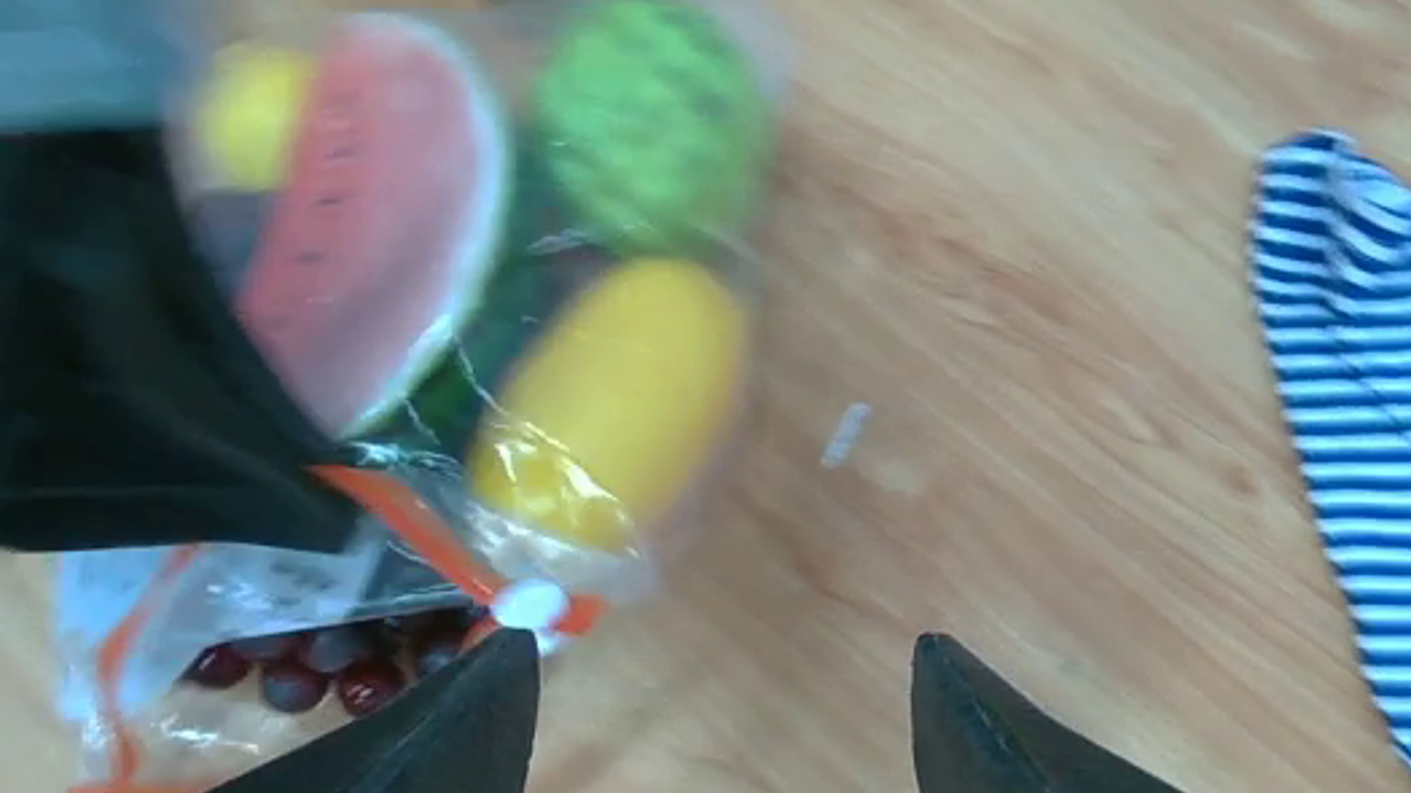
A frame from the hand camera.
Compared with the yellow fruit at 608,420, is the watermelon slice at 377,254 down or up in the picture?
=> up
Across the image, toward the watermelon slice, which way does the yellow fruit at 608,420 need to go? Left or right?
=> left
Based on the photo, is the yellow fruit at 608,420 narrow enough to grip with fingers that open to 9.9 cm?
=> yes
